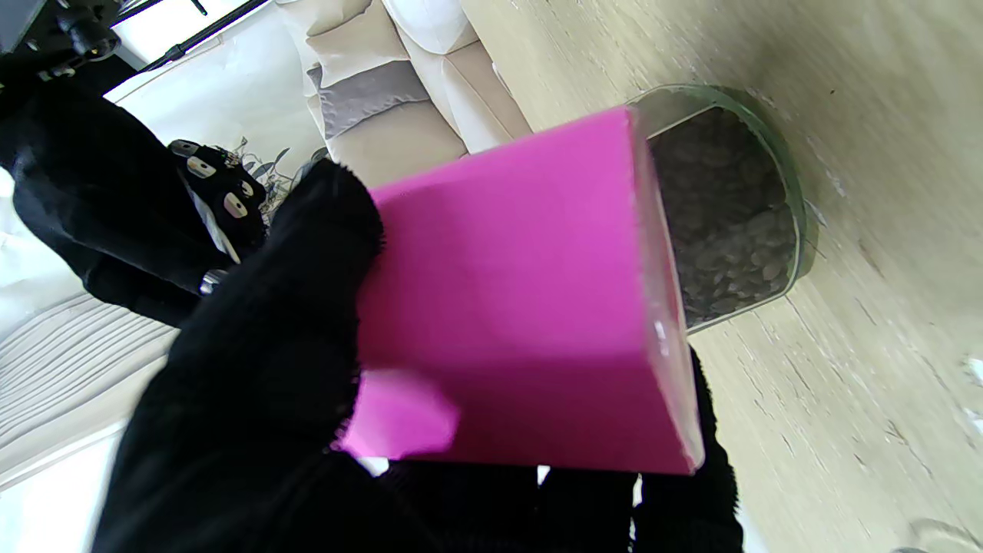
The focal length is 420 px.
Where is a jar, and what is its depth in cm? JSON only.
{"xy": [725, 167], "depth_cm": 16.1}
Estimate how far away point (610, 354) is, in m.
0.07
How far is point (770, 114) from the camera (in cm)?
16.3
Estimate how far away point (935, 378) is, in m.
0.14
